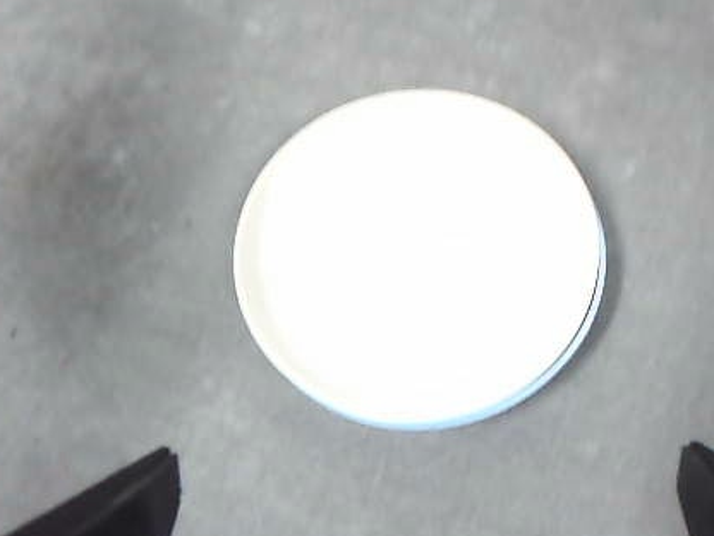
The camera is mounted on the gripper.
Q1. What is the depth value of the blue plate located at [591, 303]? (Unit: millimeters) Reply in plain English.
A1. In this image, the depth of the blue plate located at [591, 303] is roughly 412 millimeters.

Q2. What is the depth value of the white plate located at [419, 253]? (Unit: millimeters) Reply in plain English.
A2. In this image, the depth of the white plate located at [419, 253] is roughly 461 millimeters.

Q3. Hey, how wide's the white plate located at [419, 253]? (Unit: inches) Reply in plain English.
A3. Edge to edge, the white plate located at [419, 253] spans 8.2 inches.

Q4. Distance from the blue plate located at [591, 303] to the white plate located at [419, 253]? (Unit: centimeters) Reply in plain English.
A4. Between the white plate located at [419, 253] and the blue plate located at [591, 303], the distance is 10.8 centimeters.

